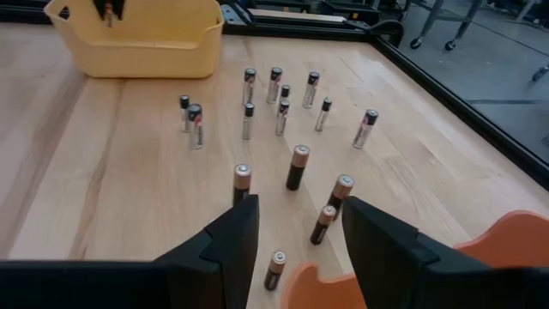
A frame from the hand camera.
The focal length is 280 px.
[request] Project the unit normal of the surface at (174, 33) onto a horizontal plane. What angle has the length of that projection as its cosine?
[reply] Approx. 8°.
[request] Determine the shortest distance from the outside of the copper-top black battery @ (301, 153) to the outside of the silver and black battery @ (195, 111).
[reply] Approx. 0.094 metres.
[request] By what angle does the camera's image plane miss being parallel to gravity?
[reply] Approx. 42°.
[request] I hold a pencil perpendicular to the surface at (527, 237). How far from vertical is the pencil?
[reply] Approx. 69°.
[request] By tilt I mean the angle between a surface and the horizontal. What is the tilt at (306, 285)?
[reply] Approx. 75°.
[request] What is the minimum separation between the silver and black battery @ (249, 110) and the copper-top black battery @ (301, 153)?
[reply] Approx. 0.071 metres.
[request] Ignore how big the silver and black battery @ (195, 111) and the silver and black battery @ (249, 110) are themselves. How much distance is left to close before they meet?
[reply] Approx. 0.042 metres.
